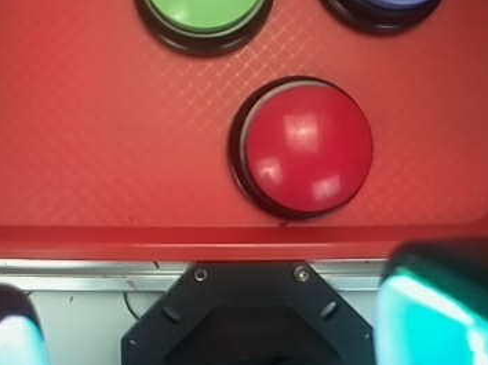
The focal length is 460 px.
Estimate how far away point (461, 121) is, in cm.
29.0
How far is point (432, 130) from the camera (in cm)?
29.0
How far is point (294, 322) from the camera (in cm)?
24.7
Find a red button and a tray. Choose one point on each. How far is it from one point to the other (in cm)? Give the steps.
Red button: pixel (306, 148), depth ≈ 24.7 cm
Tray: pixel (47, 18), depth ≈ 28.6 cm
Difference in the image plane ≈ 17.7 cm
Depth difference = 28.6 - 24.7 = 3.9 cm
Straight-line distance = √(difference in the image plane² + depth difference²) = √(17.7² + 3.9²) = 18.1 cm
